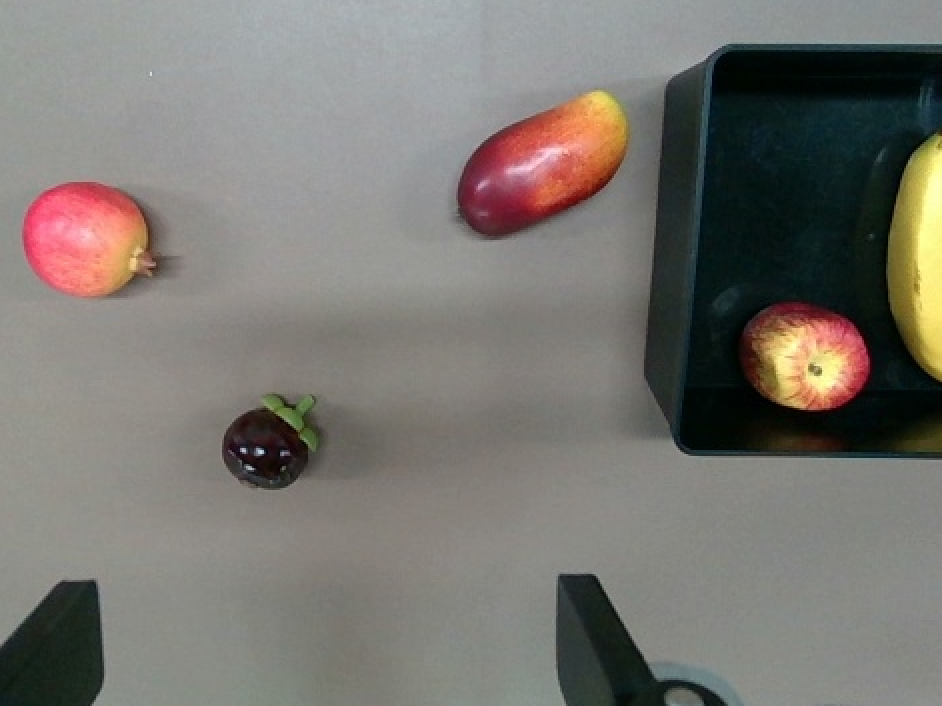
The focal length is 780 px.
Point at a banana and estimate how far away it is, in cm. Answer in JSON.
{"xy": [933, 199], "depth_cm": 49.8}
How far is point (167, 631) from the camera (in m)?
0.627
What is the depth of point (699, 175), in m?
0.443
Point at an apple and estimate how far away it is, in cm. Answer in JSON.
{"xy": [805, 355], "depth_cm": 49.2}
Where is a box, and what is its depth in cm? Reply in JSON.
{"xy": [787, 143], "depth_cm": 52.3}
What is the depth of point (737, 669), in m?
0.614
